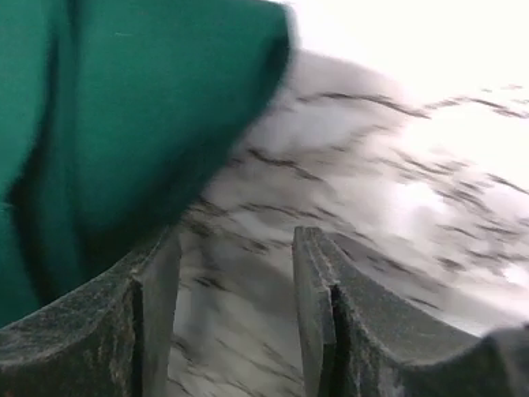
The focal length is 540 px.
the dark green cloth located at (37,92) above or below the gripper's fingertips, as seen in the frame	Above
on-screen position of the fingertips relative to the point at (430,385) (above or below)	Above
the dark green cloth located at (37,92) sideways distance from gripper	Left: 3.9 centimeters
